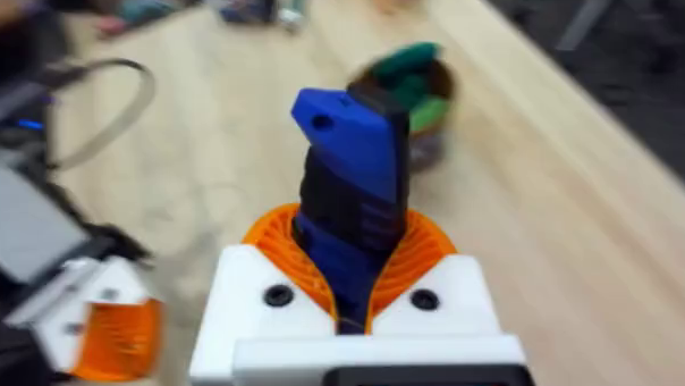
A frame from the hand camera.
| sensor-to-surface at (422, 171) distance | 57 cm. |
| the surface at (22, 344) range from camera | 141 cm. |
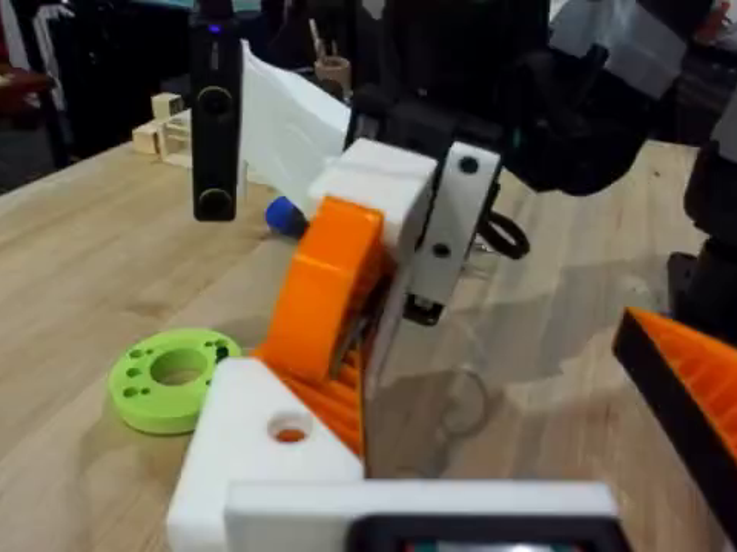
| sensor-to-surface at (461, 379) distance | 41 cm. |
| the surface at (29, 238) range from camera | 55 cm. |
